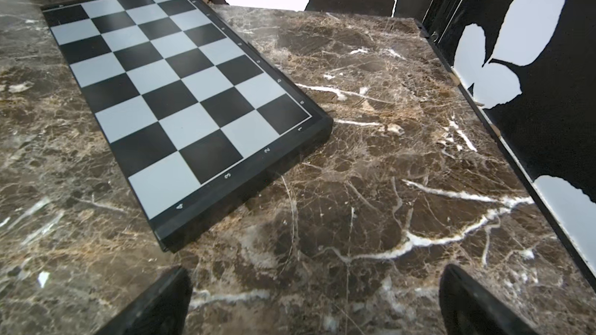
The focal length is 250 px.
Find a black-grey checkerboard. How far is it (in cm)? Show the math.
Position in the image: (174, 93)
Opposite edges: (101, 128), (254, 48)
Size in pixels = sqrt((254 - 101)^2 + (128 - 48)^2) = 173 px
Physical size: about 13.9 cm
Depth = focal length * physical size / size in pixels = 250 * 13.9 / 173 = 20.1 cm
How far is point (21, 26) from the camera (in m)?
0.271
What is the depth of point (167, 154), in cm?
16.9
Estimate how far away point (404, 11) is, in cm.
43.2
